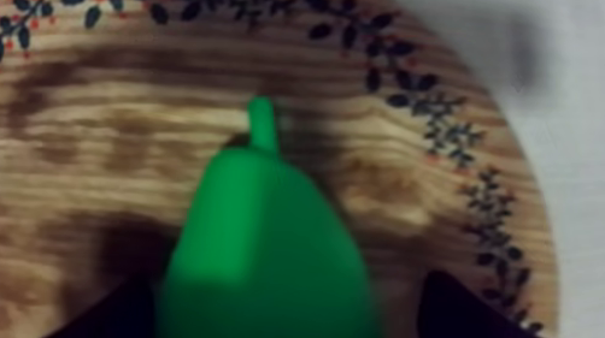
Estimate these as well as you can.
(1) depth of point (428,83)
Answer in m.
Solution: 0.143 meters.
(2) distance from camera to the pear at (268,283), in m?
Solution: 0.104 meters.
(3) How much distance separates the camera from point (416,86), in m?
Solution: 0.143 meters.
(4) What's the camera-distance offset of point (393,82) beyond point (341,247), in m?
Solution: 0.028 meters.
